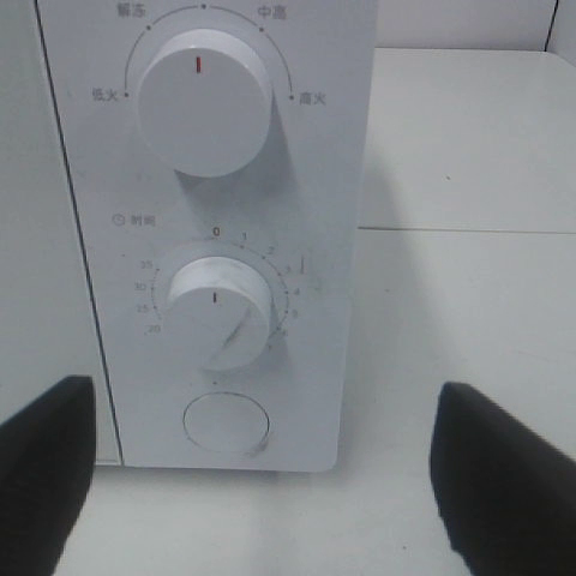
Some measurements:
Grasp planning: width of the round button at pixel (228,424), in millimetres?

Somewhere near 35 mm.

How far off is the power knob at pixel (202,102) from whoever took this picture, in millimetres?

I'd say 160 mm.

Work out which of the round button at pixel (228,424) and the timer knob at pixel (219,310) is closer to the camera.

It looks like the timer knob is nearer.

